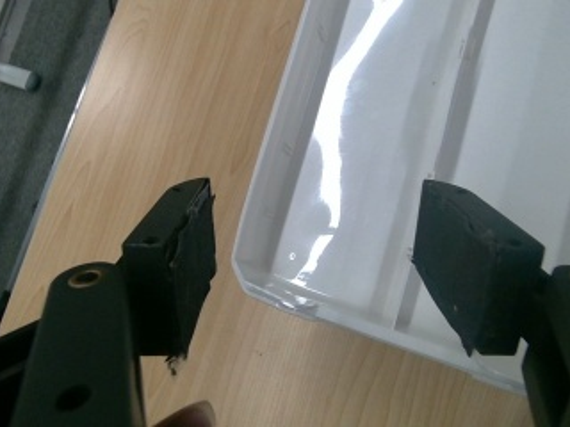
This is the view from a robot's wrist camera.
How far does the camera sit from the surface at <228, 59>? 15.1 inches
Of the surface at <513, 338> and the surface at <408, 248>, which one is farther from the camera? The surface at <408, 248>
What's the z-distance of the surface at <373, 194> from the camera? 8.1 inches
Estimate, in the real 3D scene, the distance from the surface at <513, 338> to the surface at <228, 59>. 14.5 inches
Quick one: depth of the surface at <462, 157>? 7.7 inches
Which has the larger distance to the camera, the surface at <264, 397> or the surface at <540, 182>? The surface at <264, 397>
